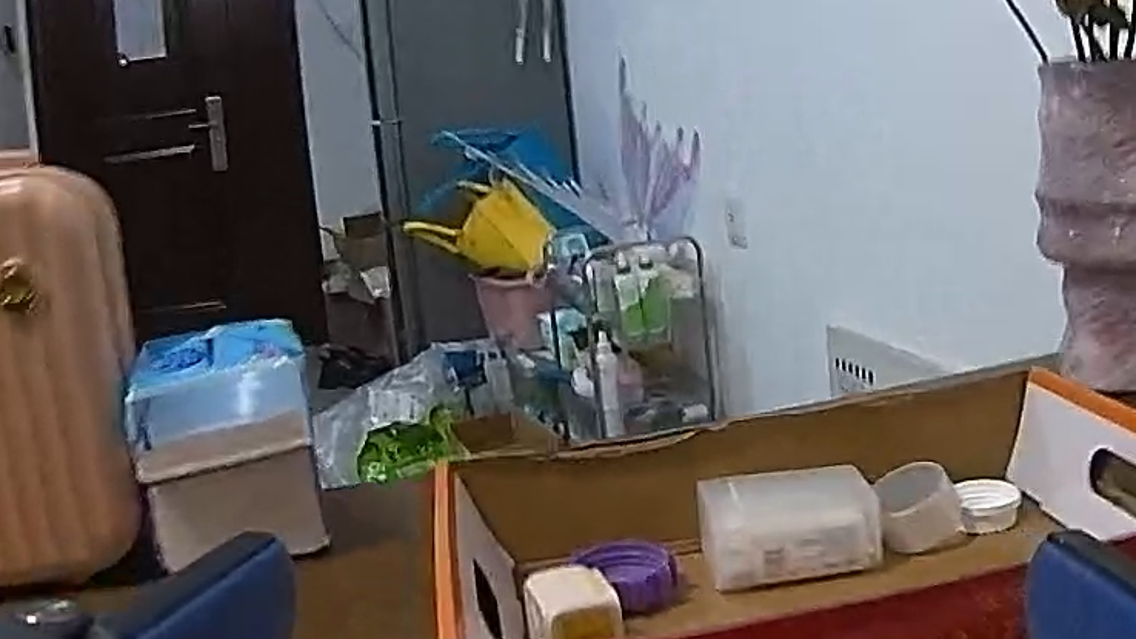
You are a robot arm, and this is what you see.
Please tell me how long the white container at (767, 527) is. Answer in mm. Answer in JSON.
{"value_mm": 88}
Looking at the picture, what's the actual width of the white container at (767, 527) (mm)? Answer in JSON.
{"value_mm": 55}
